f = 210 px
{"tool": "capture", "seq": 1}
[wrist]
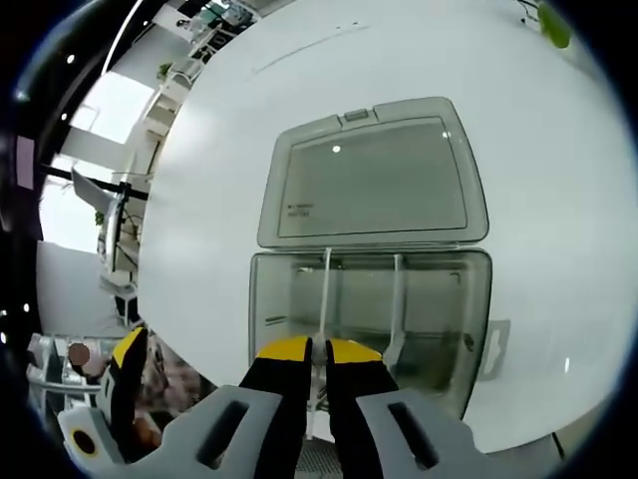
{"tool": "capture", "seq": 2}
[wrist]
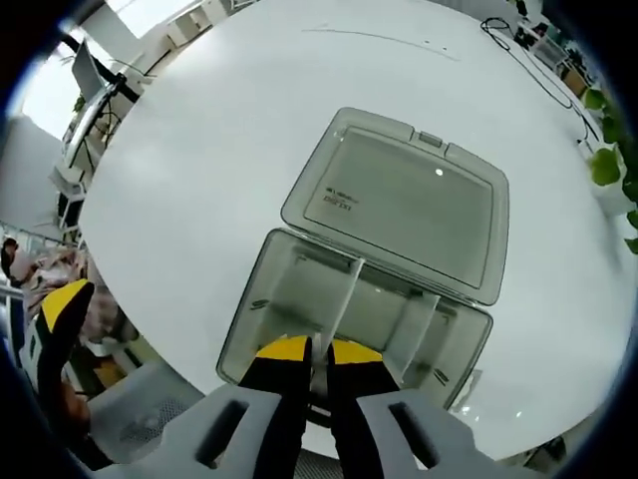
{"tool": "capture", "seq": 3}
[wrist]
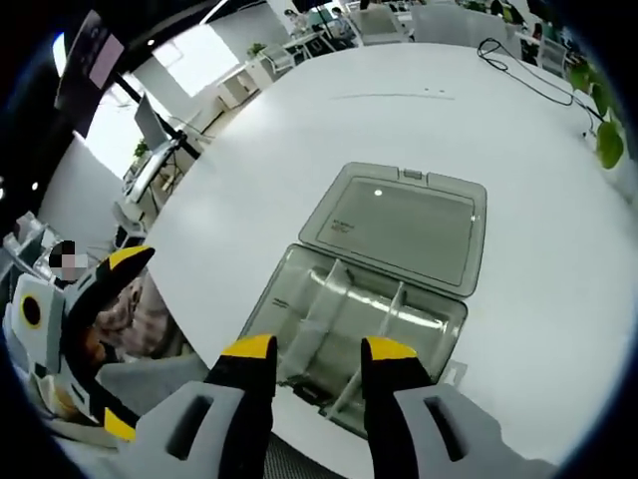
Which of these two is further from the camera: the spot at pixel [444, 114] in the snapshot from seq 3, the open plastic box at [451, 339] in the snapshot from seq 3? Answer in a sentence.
Depth comparison of the spot at pixel [444, 114] in the snapshot from seq 3 and the open plastic box at [451, 339] in the snapshot from seq 3: the farther is the spot at pixel [444, 114] in the snapshot from seq 3.
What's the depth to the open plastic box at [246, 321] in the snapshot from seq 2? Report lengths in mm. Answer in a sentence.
The distance from the camera to the open plastic box at [246, 321] in the snapshot from seq 2 is 135 mm.
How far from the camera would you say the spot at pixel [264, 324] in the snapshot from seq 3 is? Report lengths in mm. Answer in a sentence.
The spot at pixel [264, 324] in the snapshot from seq 3 is at a depth of 189 mm.
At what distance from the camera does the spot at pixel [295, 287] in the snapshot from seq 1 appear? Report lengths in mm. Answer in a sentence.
The z-distance from the camera to the spot at pixel [295, 287] in the snapshot from seq 1 is 187 mm.
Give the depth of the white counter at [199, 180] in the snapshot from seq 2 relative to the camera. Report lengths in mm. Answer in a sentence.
In camera coordinates, the white counter at [199, 180] in the snapshot from seq 2 has a depth of 201 mm.
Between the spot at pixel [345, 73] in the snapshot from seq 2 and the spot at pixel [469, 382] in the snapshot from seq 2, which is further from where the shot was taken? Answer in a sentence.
Looking at the spot at pixel [469, 382] in the snapshot from seq 2 and the spot at pixel [345, 73] in the snapshot from seq 2, the one further back is the spot at pixel [345, 73] in the snapshot from seq 2.
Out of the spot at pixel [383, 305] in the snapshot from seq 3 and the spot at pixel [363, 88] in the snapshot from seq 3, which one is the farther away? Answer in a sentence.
From the camera's viewpoint, the farther of the spot at pixel [383, 305] in the snapshot from seq 3 and the spot at pixel [363, 88] in the snapshot from seq 3 is the spot at pixel [363, 88] in the snapshot from seq 3.
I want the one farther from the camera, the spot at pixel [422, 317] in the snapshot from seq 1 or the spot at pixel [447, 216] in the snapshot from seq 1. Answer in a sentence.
For the spot at pixel [422, 317] in the snapshot from seq 1 versus the spot at pixel [447, 216] in the snapshot from seq 1, the deeper object is the spot at pixel [422, 317] in the snapshot from seq 1.
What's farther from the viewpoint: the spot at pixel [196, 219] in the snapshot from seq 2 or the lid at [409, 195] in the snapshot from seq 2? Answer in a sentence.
Measured from the camera, the farther of the spot at pixel [196, 219] in the snapshot from seq 2 and the lid at [409, 195] in the snapshot from seq 2 is the spot at pixel [196, 219] in the snapshot from seq 2.
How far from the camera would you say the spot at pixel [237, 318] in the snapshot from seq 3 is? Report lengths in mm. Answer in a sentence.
The depth of the spot at pixel [237, 318] in the snapshot from seq 3 is 237 mm.
